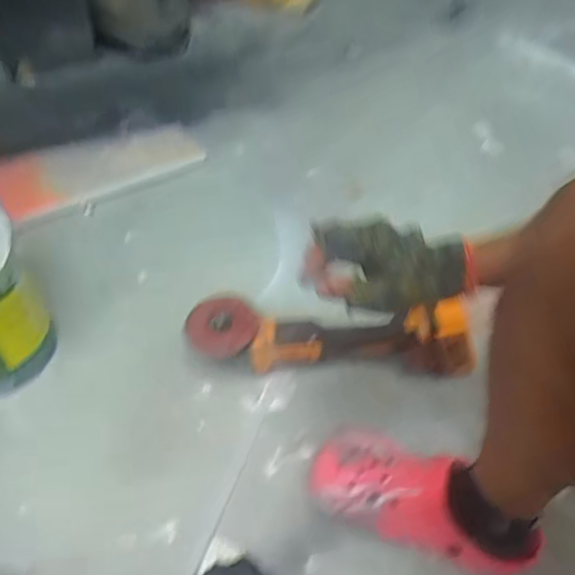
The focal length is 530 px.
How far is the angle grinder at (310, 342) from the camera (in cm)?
75.0
